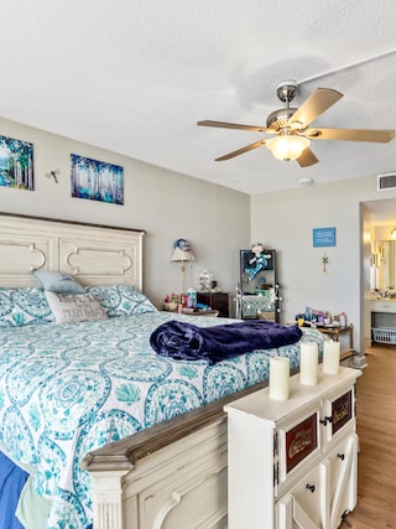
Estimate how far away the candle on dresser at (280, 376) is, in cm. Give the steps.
Edge pixels: (280, 356), (279, 401)
Actual size ~ 18.2 cm
Apparent size = sqrt((280 - 279)**2 + (401 - 356)**2) = 45 px
Focal length ~ 360 px
Depth = focal length * actual size / apparent size = 360 * 18.2 / 45 = 145.6 cm
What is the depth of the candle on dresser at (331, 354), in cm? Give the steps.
Edge pixels: (331, 338), (329, 375)
Actual size ~ 18.8 cm
Apparent size = sqrt((331 - 329)**2 + (375 - 338)**2) = 37 px
Depth = focal length * actual size / apparent size = 360 * 18.8 / 37 = 182.9 cm
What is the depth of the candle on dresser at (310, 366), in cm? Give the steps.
Edge pixels: (309, 341), (309, 386)
Actual size ~ 20.7 cm
Apparent size = 386 - 341 = 45 px
Depth = focal length * actual size / apparent size = 360 * 20.7 / 45 = 165.6 cm
